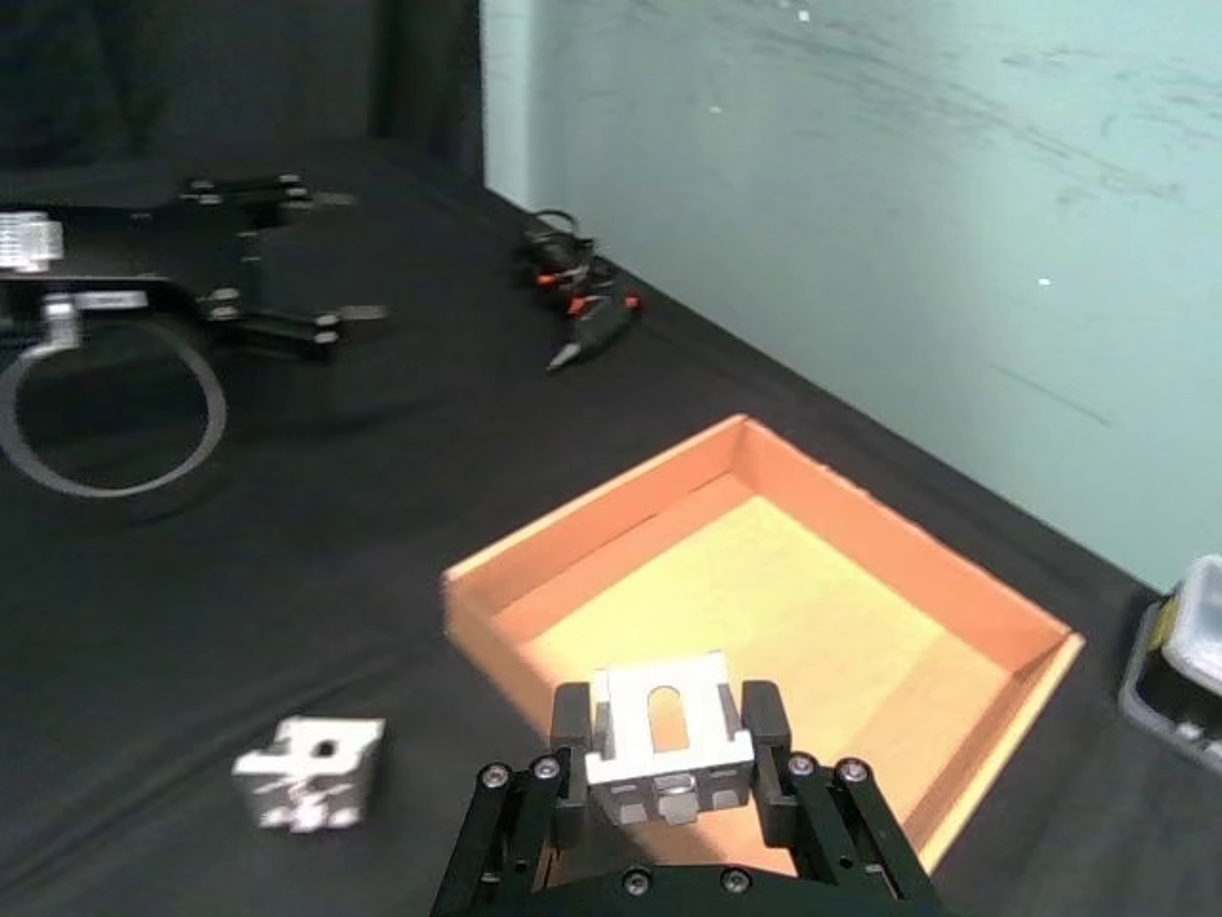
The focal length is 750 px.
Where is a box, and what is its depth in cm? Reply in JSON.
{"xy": [913, 667], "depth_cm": 35.7}
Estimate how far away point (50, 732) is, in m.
0.28
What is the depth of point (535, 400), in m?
0.48
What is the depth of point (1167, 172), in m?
0.56
